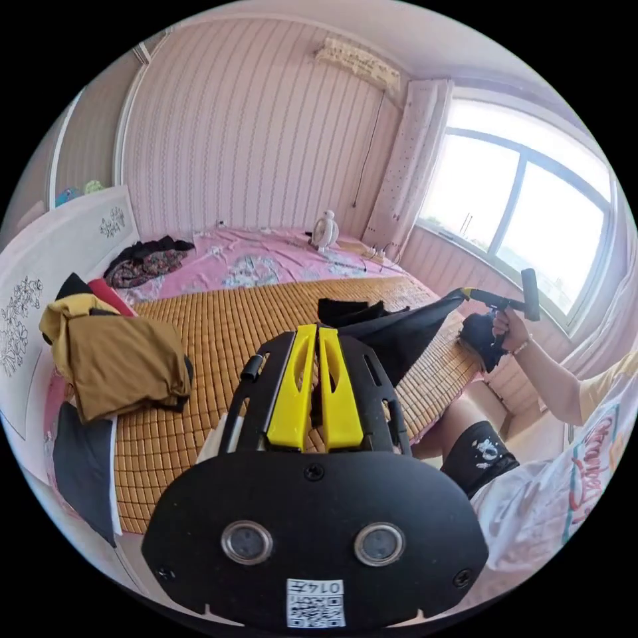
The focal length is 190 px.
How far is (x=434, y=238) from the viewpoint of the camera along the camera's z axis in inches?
55.75

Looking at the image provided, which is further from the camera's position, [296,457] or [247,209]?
[247,209]

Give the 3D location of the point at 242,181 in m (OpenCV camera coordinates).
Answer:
(-0.663, -1.202, 1.206)

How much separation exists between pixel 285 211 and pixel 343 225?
0.70 metres

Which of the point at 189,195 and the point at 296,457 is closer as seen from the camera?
the point at 296,457

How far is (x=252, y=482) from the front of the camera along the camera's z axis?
0.136 feet

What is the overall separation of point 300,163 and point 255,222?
2.299 feet

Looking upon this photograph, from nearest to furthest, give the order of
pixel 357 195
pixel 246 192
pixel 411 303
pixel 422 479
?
pixel 422 479
pixel 411 303
pixel 246 192
pixel 357 195

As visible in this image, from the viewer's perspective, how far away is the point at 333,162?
1.40 meters

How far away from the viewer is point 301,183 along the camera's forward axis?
57.06 inches

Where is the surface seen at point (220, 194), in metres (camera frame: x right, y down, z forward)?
(-0.843, -1.087, 1.196)

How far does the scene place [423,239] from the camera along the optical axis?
59.37 inches

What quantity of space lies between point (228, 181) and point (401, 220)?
160.8 cm

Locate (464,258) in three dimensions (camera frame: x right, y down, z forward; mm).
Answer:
(1177, -554, 1227)

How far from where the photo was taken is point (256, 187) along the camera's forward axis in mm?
1300

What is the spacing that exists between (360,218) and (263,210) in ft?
3.66

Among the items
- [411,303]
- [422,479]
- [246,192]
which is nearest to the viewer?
[422,479]

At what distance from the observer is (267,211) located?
4.992ft

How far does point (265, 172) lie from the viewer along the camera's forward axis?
4.069ft

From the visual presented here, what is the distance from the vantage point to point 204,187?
1.07 metres

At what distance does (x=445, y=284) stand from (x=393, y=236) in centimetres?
68.7

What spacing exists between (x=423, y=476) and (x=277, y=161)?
1.90 metres

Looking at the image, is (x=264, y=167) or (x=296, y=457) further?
(x=264, y=167)
